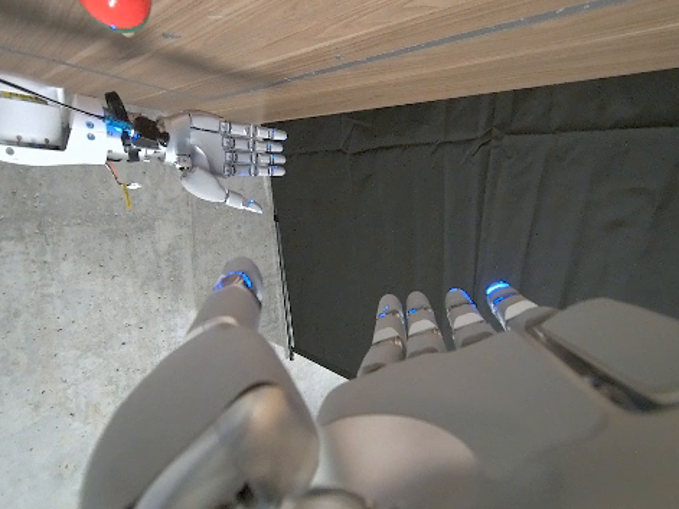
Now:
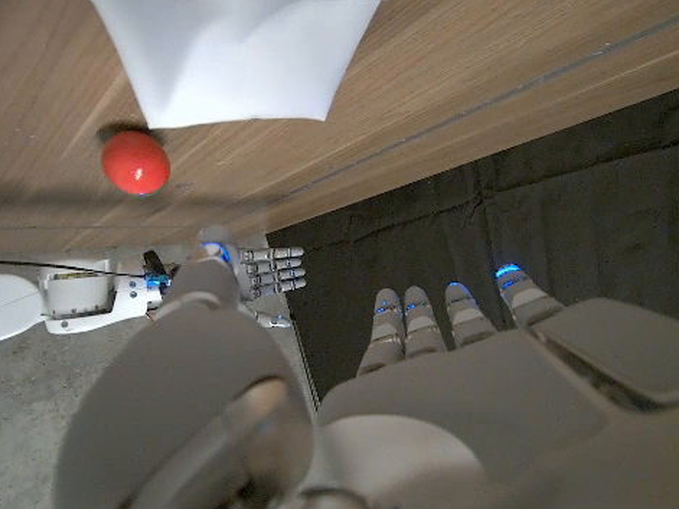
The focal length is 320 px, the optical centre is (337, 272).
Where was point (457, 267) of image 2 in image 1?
[447, 205]
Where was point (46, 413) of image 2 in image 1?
[17, 253]
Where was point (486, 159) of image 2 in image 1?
[506, 94]
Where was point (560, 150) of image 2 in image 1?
[583, 103]
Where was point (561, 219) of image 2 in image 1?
[560, 179]
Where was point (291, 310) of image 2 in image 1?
[275, 211]
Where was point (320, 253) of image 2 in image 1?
[314, 159]
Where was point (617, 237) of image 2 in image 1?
[606, 209]
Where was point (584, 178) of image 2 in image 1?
[596, 140]
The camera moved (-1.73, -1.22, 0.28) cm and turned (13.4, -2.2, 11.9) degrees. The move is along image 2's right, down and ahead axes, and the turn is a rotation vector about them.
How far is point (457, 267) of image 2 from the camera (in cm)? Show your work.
Match in image 1: (447, 205)
Lens distortion: small
With the camera's turn undone = (447, 205) rotated by (-13.4, 2.2, -11.9) degrees = (449, 258)
Shift in y = 258 − 267 = -9 px, too small to triangulate
Depth by eye ≈ 81.8 cm
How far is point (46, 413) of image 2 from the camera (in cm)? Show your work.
Match in image 1: (17, 253)
Lens distortion: small, but non-square pixels can throw off triangulation
Depth by eye ≈ 68.9 cm
